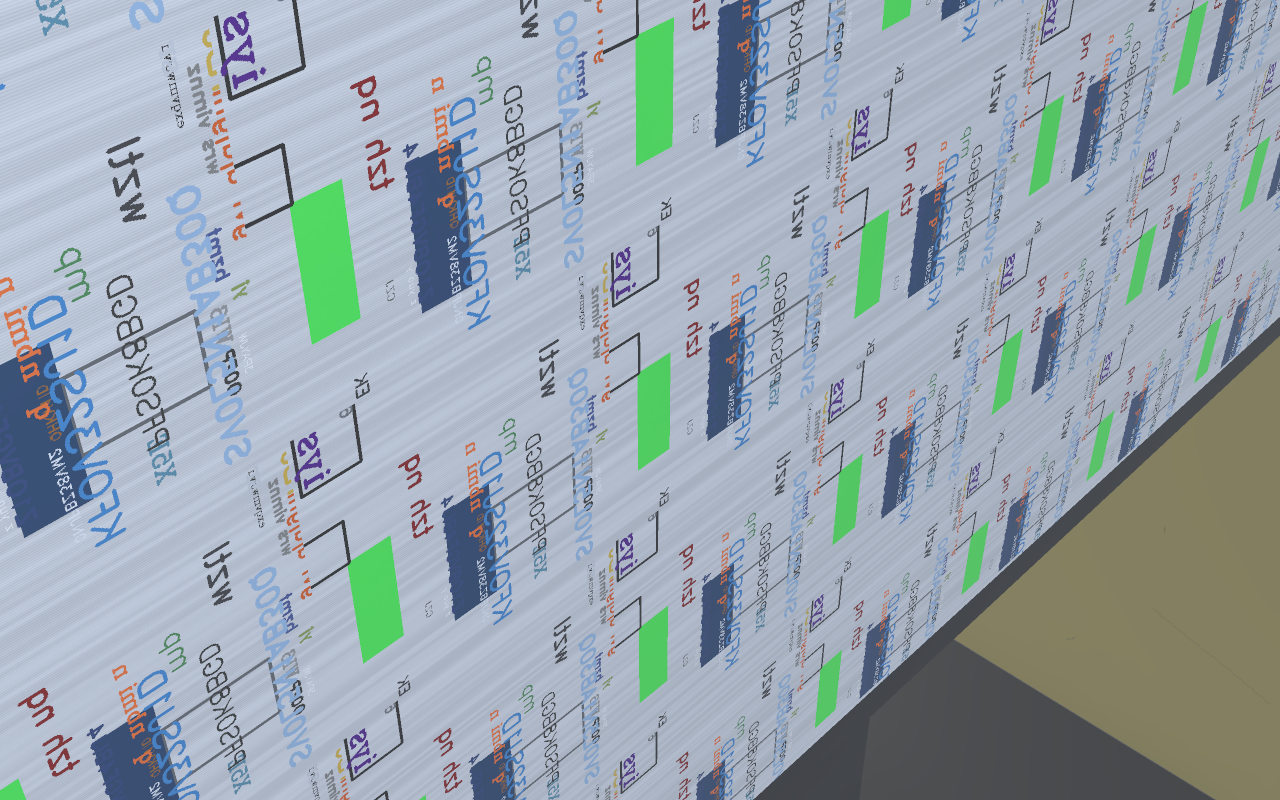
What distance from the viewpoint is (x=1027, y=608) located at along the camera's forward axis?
532mm

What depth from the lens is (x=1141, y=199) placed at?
1.223 feet

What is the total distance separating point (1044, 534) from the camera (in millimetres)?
426

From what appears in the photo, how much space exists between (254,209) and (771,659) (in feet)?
0.60

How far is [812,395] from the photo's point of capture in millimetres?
297

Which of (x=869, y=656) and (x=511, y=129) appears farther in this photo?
(x=869, y=656)

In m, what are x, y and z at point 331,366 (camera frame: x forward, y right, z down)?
(0.202, -0.038, -0.004)

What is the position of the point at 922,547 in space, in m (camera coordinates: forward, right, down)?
(0.367, 0.063, 0.033)

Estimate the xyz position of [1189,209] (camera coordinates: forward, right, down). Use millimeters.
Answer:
(398, 132, -46)

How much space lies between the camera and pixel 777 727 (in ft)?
1.15

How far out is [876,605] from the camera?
36.2cm

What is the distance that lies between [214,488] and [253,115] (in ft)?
0.15

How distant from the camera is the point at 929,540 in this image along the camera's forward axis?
1.208ft

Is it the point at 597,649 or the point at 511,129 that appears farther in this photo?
the point at 597,649

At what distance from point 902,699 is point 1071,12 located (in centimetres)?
24.4

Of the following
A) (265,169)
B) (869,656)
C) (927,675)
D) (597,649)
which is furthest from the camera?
(927,675)

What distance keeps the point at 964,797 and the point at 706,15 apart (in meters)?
0.30

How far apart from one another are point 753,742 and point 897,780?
0.445 ft

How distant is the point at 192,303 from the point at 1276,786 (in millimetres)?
396

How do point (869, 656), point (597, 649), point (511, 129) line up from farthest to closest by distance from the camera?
point (869, 656)
point (597, 649)
point (511, 129)

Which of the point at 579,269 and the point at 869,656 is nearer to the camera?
the point at 579,269

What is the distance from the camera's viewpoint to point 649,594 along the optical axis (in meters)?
0.28

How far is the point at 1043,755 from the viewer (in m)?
0.47
